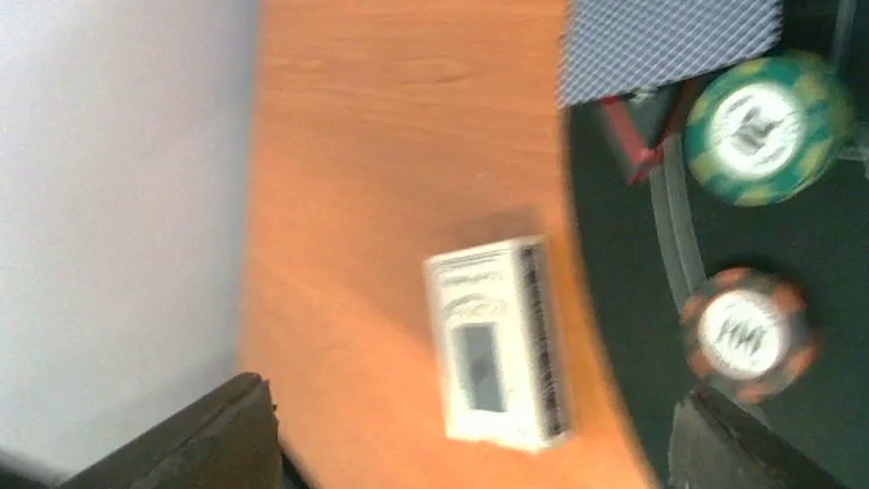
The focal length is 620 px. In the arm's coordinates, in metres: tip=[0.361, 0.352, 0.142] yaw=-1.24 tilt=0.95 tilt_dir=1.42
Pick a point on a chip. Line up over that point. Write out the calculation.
Chip: at (752, 340)
Going straight down, the gripper lands at: (836, 299)
Offset right in the image ≈ -0.020 m
Offset up in the image ≈ -0.016 m
Image right, in the arm's axes = (cos(yaw), sin(yaw)) = (cos(-1.24), sin(-1.24)) = (0.325, -0.946)
Image up, in the arm's axes = (-sin(yaw), cos(yaw)) = (0.946, 0.325)
Move = offset right × image right + offset up × image up = -0.020 × (0.325, -0.946) + (-0.016) × (0.946, 0.325) = (-0.022, 0.014) m
New position = tip + move = (0.361, 0.352) + (-0.022, 0.014) = (0.339, 0.366) m
Distance to move = √((-0.022)² + 0.014²) = 0.026 m
Already lined up (within 0.02 m)? 0.026 ≥ 0.02, so no
